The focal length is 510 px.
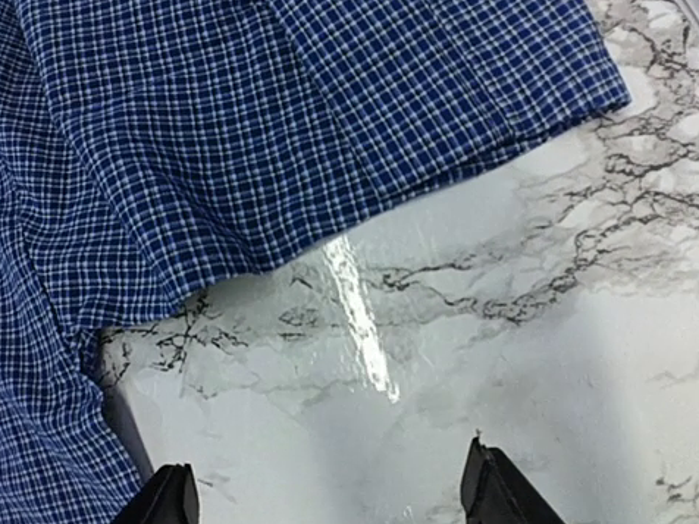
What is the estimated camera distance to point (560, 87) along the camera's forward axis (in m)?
0.161

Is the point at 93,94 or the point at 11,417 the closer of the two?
the point at 93,94

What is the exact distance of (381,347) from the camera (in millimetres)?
173

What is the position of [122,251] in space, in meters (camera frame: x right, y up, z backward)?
(-0.090, 0.003, -0.187)

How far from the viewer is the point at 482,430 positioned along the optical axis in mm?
163

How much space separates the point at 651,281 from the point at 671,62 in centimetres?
8.8

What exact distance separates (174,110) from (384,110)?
3.13 inches

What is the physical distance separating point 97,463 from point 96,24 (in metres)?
0.179

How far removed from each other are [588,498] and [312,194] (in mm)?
149

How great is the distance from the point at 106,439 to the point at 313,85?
0.527ft

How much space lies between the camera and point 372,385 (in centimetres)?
17.2

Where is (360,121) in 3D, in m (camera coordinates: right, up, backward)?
(0.004, 0.050, -0.175)

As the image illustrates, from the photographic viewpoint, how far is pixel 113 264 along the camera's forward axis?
7.37 inches

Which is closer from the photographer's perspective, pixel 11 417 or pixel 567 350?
pixel 567 350

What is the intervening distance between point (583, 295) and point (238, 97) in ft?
0.478

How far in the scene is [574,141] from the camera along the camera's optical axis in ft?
0.553

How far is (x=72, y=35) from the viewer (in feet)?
0.552

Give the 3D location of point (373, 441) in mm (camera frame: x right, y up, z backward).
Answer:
(9, -62, -170)

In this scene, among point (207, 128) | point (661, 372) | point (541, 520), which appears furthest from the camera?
point (207, 128)

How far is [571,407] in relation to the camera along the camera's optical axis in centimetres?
15.8

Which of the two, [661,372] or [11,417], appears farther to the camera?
[11,417]

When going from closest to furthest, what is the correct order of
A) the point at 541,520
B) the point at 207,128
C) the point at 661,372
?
the point at 541,520, the point at 661,372, the point at 207,128

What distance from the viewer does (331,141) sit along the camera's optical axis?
7.16 inches
